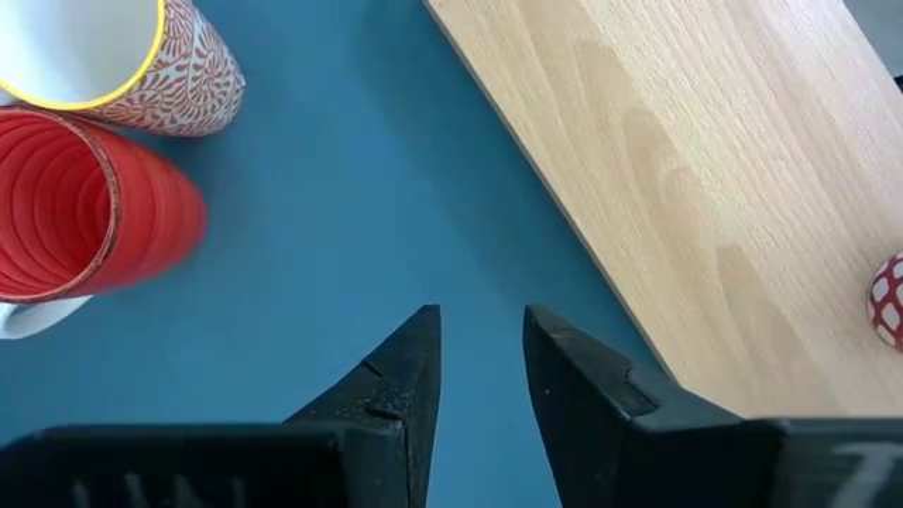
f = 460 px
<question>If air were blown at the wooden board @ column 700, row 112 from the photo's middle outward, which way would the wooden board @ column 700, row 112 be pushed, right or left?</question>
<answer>Right.</answer>
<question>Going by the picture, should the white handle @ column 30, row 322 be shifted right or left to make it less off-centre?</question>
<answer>Right.</answer>
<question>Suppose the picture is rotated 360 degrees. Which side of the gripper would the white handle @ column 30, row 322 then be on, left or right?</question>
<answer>Left.</answer>
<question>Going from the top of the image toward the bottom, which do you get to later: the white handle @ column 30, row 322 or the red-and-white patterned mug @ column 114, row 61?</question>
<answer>The white handle.</answer>
